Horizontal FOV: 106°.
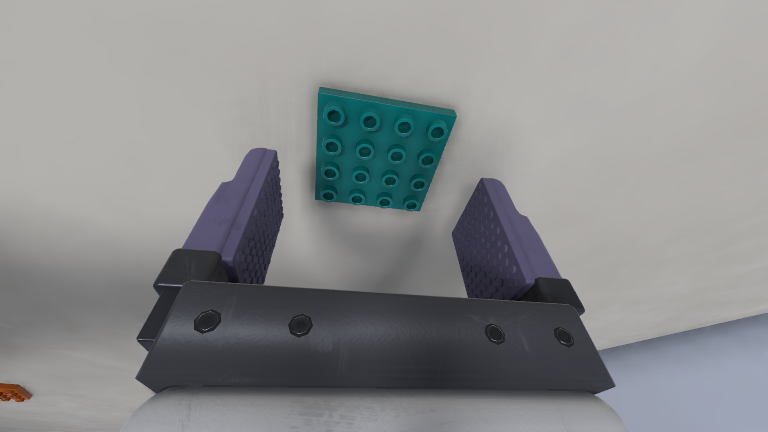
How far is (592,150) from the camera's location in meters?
0.158

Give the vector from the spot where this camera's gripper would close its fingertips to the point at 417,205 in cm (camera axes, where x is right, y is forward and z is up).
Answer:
(2.3, 3.8, -0.2)

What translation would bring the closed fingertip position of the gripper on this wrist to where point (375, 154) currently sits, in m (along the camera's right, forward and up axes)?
(-0.001, 0.017, 0.023)

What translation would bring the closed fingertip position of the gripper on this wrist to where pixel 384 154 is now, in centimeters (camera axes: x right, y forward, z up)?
(0.3, 1.7, 2.3)

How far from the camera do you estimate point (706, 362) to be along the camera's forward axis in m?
0.341

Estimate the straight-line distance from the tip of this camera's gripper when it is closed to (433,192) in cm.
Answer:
5.6

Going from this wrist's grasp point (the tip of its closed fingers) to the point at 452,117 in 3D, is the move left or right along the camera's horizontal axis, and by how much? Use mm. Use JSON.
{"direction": "right", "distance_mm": 35}

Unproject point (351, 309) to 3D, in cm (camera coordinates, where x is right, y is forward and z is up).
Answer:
(-0.7, 6.4, -2.1)

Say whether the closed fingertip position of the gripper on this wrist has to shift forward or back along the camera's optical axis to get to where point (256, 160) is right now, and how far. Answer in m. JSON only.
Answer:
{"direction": "back", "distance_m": 0.028}

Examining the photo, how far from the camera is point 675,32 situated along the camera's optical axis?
0.387ft

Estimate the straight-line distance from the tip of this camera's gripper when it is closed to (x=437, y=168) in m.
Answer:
0.050

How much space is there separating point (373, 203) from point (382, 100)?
0.202ft

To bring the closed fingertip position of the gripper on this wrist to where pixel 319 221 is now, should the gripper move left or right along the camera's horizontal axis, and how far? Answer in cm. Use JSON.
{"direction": "left", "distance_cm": 4.0}

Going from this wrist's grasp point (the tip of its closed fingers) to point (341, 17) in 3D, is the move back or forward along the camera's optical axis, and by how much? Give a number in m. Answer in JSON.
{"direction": "back", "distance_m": 0.021}

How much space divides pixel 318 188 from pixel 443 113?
77 millimetres

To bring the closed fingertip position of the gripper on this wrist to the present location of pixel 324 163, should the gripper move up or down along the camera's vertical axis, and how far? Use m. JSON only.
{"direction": "up", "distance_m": 0.019}

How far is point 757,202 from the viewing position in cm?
19.3

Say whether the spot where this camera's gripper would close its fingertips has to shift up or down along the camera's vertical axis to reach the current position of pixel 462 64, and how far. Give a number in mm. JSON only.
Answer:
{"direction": "up", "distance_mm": 57}

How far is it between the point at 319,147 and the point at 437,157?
2.37 inches

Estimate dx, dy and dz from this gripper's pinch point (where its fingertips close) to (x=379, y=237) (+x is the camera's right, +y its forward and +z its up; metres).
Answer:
(0.000, 0.074, -0.024)
